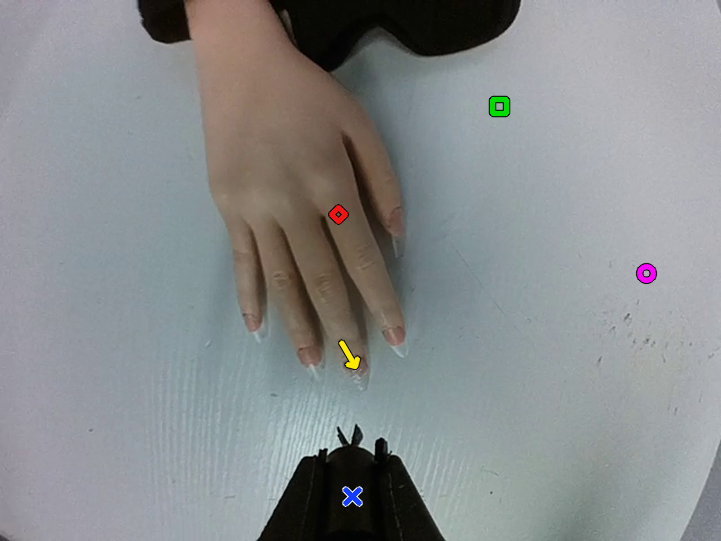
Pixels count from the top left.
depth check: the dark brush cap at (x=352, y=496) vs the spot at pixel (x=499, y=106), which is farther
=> The spot at pixel (x=499, y=106)
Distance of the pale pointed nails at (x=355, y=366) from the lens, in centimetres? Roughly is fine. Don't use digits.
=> Eighteen centimetres
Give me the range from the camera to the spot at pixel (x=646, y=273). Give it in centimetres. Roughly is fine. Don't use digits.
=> Twenty centimetres
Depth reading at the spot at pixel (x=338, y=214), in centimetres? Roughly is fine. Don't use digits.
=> Seventeen centimetres
